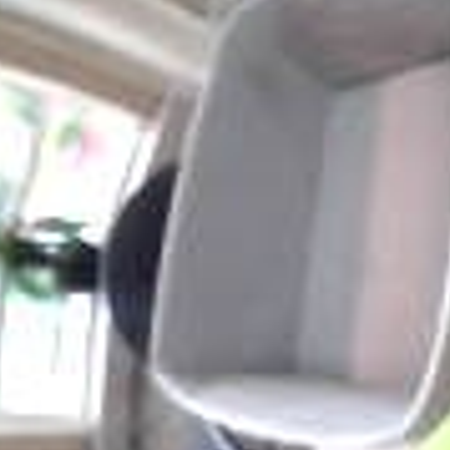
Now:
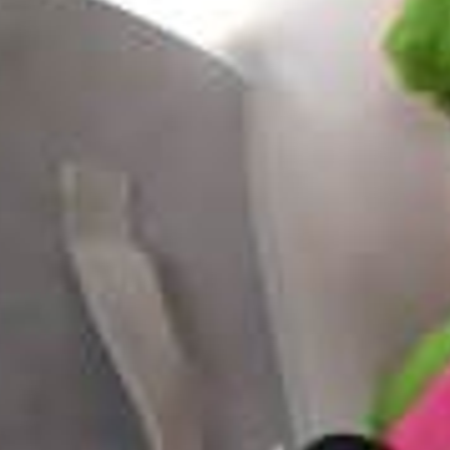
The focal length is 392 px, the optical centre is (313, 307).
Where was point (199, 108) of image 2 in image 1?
out of view
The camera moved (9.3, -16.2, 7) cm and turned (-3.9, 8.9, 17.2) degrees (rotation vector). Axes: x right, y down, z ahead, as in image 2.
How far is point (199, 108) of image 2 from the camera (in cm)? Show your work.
Same point in image 1: out of view, so can't triangulate
Depth by eye ≈ 16.9 cm
